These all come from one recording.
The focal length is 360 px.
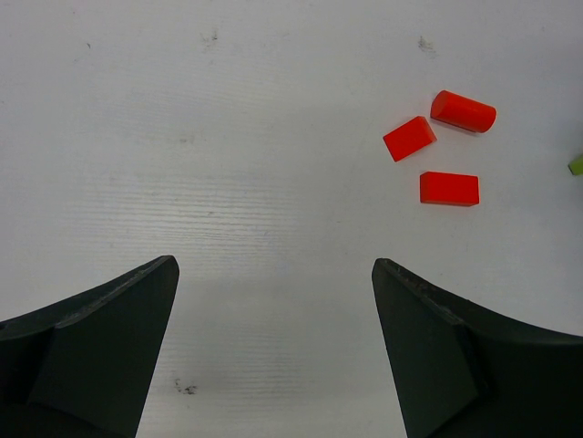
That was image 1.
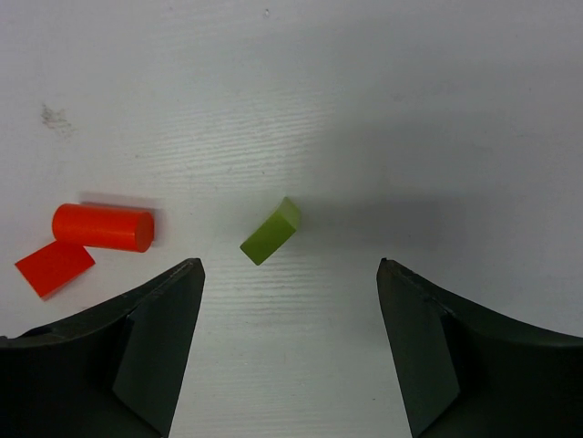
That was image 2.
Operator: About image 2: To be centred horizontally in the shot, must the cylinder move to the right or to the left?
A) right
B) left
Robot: A
